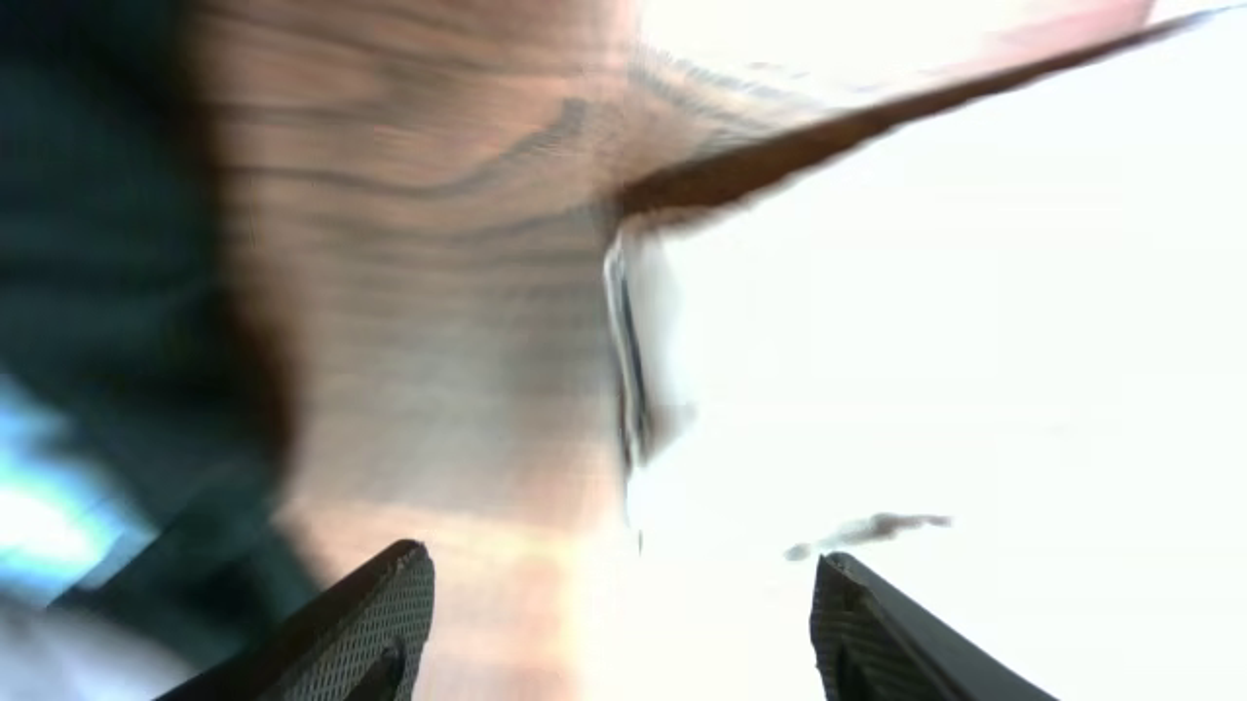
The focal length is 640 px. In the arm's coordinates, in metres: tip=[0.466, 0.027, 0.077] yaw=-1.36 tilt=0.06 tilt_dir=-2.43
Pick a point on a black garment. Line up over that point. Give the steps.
Black garment: at (119, 339)
Where the gripper would land: (615, 339)
Error right in the picture ~ -0.094 m
Error up in the picture ~ 0.018 m
Picture right, in the arm's axes = (cos(yaw), sin(yaw)) = (cos(-1.36), sin(-1.36)) = (0.209, -0.978)
Picture up, in the arm's axes = (-sin(yaw), cos(yaw)) = (0.978, 0.209)
Move = error right * picture right + error up * picture up = -0.094 * (0.209, -0.978) + 0.018 * (0.978, 0.209) = (-0.002, 0.096) m
New position = tip + move = (0.466, 0.027) + (-0.002, 0.096) = (0.464, 0.123) m
Distance to move = sqrt((-0.002)**2 + 0.096**2) = 0.096 m
Already lined up (within 0.02 m)? 0.096 >= 0.02, so no
